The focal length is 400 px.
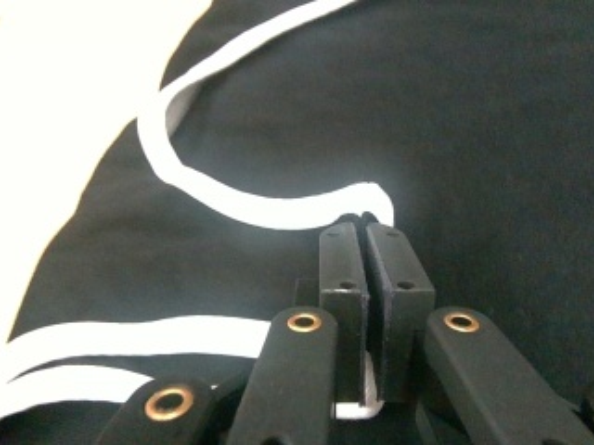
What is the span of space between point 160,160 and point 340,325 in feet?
0.414

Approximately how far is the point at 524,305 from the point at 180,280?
98 mm

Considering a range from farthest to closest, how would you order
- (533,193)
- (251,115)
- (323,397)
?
(251,115) → (533,193) → (323,397)

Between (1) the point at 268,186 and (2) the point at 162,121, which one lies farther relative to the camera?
(2) the point at 162,121

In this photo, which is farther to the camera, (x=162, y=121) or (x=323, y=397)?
(x=162, y=121)

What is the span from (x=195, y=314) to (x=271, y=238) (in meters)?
0.033

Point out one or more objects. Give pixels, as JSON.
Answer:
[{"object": "white cord", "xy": [279, 210]}]

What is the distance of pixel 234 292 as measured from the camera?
11.8 cm

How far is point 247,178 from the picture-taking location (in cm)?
16.4

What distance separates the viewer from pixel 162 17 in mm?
288

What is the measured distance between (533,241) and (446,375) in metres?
0.070

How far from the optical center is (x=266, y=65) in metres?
0.196

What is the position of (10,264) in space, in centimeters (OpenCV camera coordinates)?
(-13.6, 2.0, 19.9)

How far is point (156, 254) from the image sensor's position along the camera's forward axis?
0.444 ft

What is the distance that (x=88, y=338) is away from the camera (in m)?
0.113

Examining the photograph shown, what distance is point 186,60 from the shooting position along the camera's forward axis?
0.705 feet

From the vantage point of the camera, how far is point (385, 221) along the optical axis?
0.378ft

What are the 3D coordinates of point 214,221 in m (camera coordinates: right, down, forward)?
(-0.029, 0.000, 0.143)
